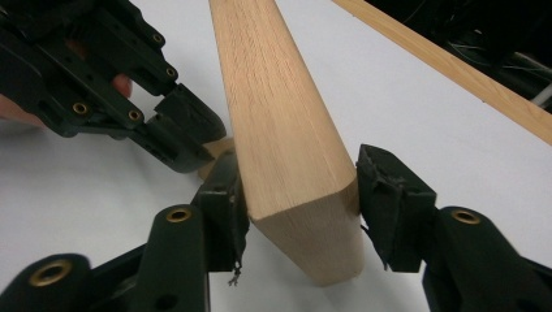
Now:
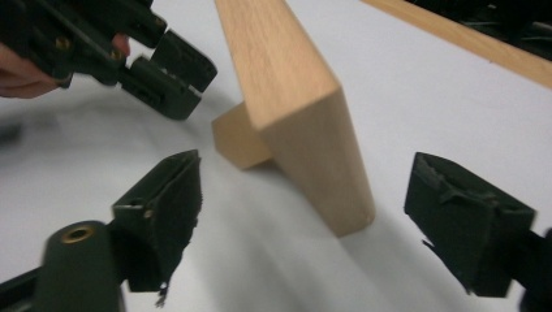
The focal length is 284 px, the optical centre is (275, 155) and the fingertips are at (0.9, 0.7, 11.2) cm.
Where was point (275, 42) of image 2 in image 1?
[281, 101]
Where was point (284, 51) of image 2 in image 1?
[292, 115]
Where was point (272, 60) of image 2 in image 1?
[277, 126]
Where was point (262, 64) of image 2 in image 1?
[264, 128]
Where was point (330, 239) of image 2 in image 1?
[314, 288]
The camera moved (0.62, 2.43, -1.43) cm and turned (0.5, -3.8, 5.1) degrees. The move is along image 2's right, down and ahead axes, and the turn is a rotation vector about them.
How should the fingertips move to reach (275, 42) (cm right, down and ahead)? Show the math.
Match in image 1: (281, 101)
Lens distortion: small
Without the rotation = (281, 101) rotated by (-0.5, 3.8, -5.1) degrees = (295, 102)
Disparity in y = 102 − 42 = 60 px
Pixels from centre = 102 − 155 = -53 px
Depth = (focal length × move down − pixels from centre × move ahead) ÷ disparity = (284 × 2.43 − (-53) × (-1.43)) ÷ 60 = (690.12 − 75.79) ÷ 60 = 614.33 ÷ 60 = 10.2 cm
Right of the camera = (x − centre x) × depth ÷ focal length = (275 − 275) × 10.2 ÷ 284 = 0.0 cm
Down from the camera = (y − centre y) × depth ÷ focal length = (42 − 155) × 10.2 ÷ 284 = -4.1 cm
Offset = (right, down, depth) − fingertips = (0.0, -4.1, 10.2) − (0.9, 0.7, 11.2) = (-0.9, -4.8, -1.0) cm
Would closing now pinch that exact spot? no
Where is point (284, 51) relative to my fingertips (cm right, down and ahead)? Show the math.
Match in image 1: (292, 115)
Lens distortion: small
Without the rotation = (292, 115) rotated by (-0.5, 3.8, -5.1) degrees = (307, 115)
Disparity in y = 115 − 51 = 64 px
Pixels from centre = 115 − 155 = -40 px
Depth = (focal length × move down − pixels from centre × move ahead) ÷ disparity = (284 × 2.43 − (-40) × (-1.43)) ÷ 64 = (690.12 − 57.2) ÷ 64 = 632.92 ÷ 64 = 9.9 cm
Right of the camera = (x − centre x) × depth ÷ focal length = (284 − 275) × 9.9 ÷ 284 = 0.3 cm
Down from the camera = (y − centre y) × depth ÷ focal length = (51 − 155) × 9.9 ÷ 284 = -3.6 cm
Offset = (right, down, depth) − fingertips = (0.3, -3.6, 9.9) − (0.9, 0.7, 11.2) = (-0.6, -4.3, -1.3) cm
Would closing now pinch that exact spot? no
